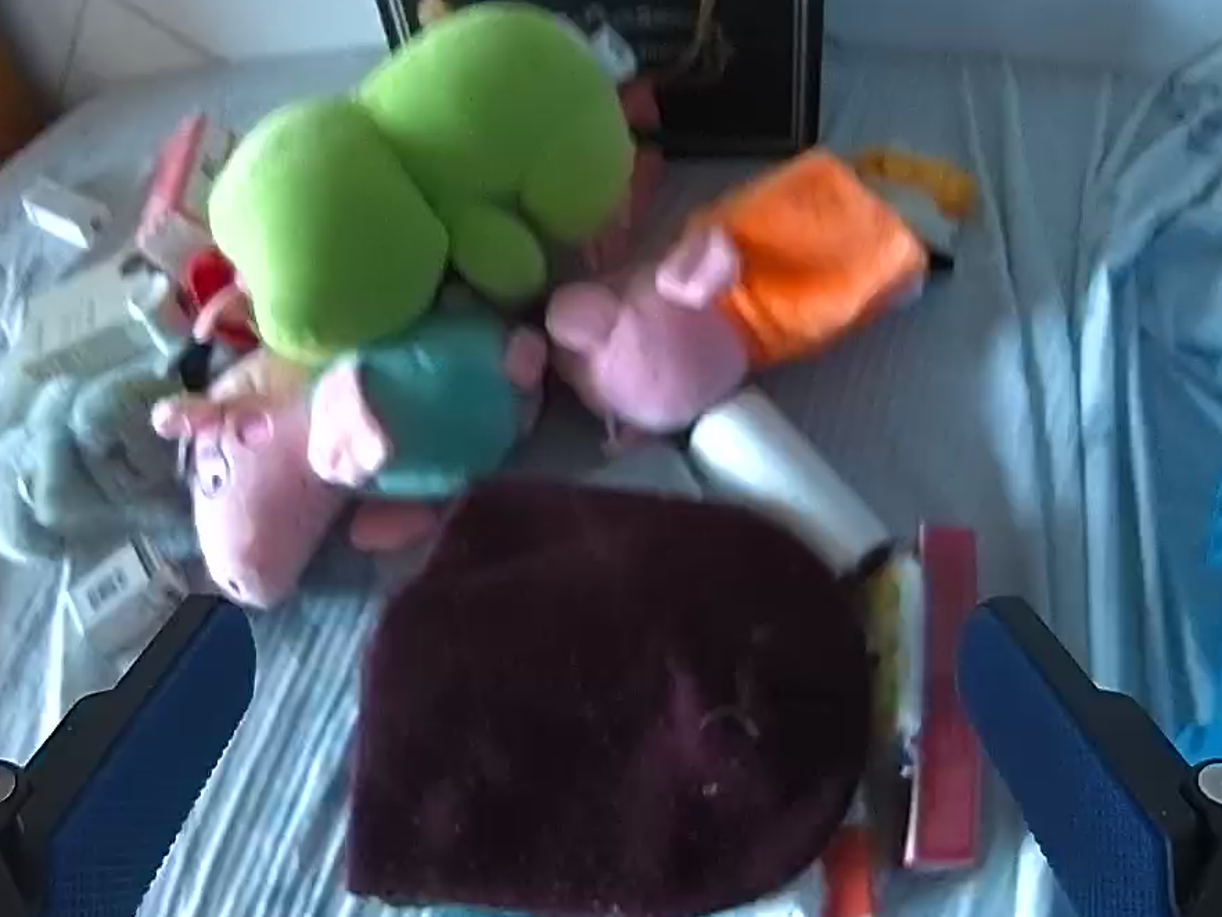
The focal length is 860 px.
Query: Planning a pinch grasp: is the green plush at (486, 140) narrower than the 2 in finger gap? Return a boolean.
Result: False
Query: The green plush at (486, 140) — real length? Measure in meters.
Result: It's about 0.188 m long.
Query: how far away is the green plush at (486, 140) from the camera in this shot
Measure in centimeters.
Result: It's 36.0 cm away.
